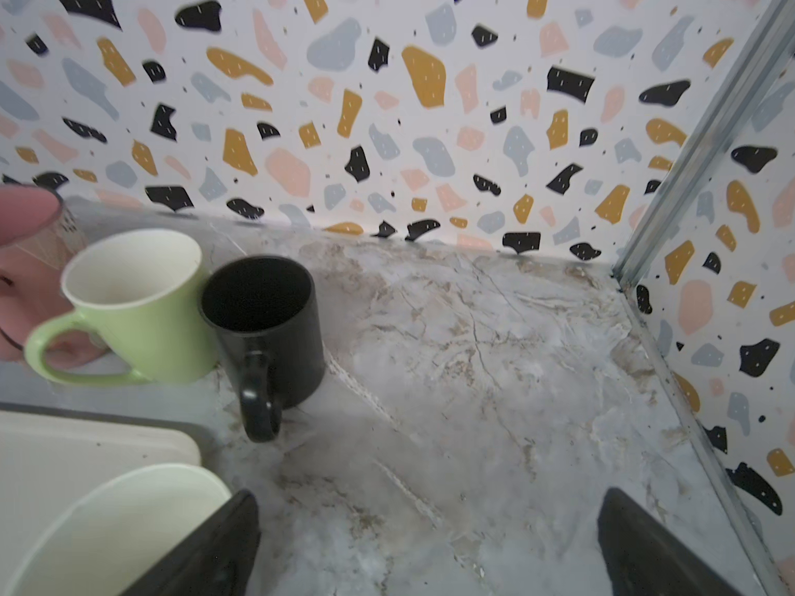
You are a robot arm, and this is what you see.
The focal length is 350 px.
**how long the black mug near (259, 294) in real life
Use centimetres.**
about 12.0 cm

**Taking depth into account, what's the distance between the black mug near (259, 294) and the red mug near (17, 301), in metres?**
about 0.151 m

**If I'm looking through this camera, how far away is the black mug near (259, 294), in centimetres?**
about 29.4 cm

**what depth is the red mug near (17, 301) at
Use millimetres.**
about 240 mm

